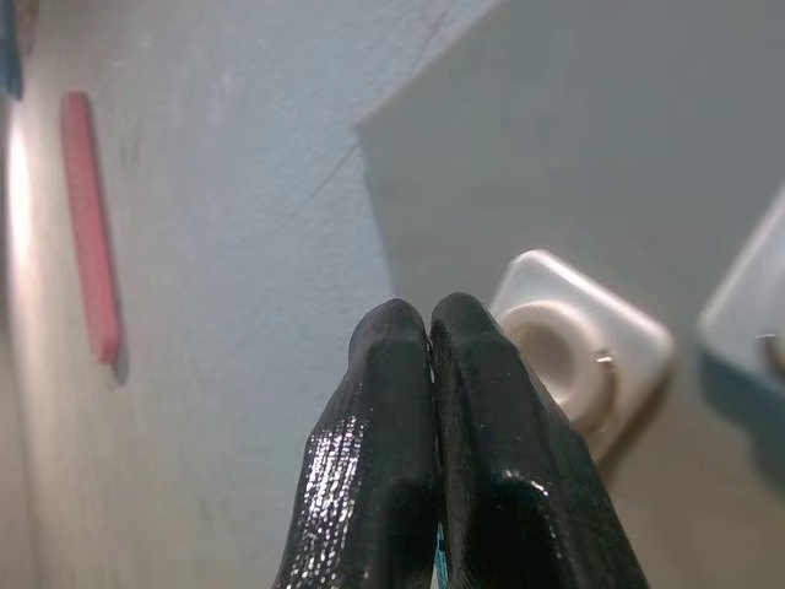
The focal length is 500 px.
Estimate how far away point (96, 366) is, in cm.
53.6
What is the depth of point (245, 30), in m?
0.241
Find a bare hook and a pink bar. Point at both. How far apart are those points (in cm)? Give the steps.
Bare hook: at (558, 350), depth ~ 11.3 cm
Pink bar: at (92, 221), depth ~ 47.3 cm
Gap across the image ~ 33.3 cm
Depth gap = 47.3 - 11.3 = 36.0 cm
Straight-line distance = sqrt(gap across the image**2 + depth gap**2) = sqrt(33.3**2 + 36.0**2) = 49.0 cm
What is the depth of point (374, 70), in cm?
17.2
